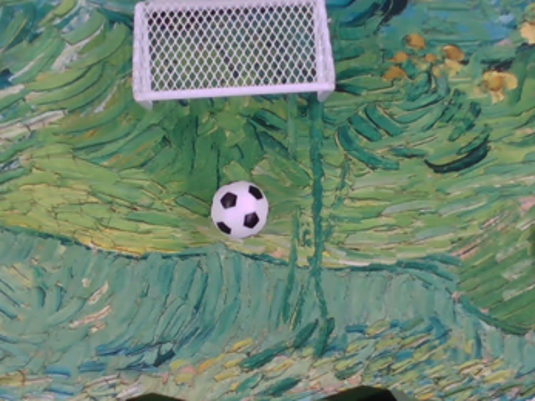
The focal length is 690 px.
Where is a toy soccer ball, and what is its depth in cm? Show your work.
Pixel: (238, 210)
Endpoints: (211, 210), (267, 210)
Span in pixels = 267 - 211 = 56 px
True span ≈ 3.3 cm
Distance from the camera = focal length · true span / span in pixels = 690 · 3.3 / 56 = 40.7 cm
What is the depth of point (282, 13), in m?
0.44
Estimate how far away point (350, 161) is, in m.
0.45
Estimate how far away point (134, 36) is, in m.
0.40
